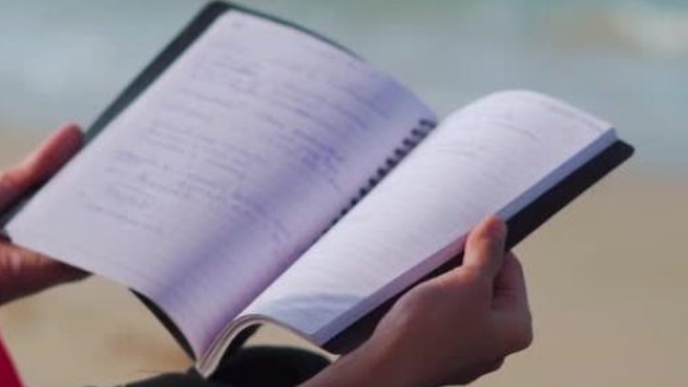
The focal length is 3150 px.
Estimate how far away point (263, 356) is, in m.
1.62
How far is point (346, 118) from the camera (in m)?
1.62
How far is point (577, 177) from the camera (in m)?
1.53
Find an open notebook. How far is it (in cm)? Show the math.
Location: (299, 184)
Edges: (4, 226), (631, 151)
Apparent size = √((631 - 4)² + (226 - 151)²) = 631 px
Physical size ≈ 32.0 cm
Depth = focal length · physical size / apparent size = 3150 · 32.0 / 631 = 159.7 cm
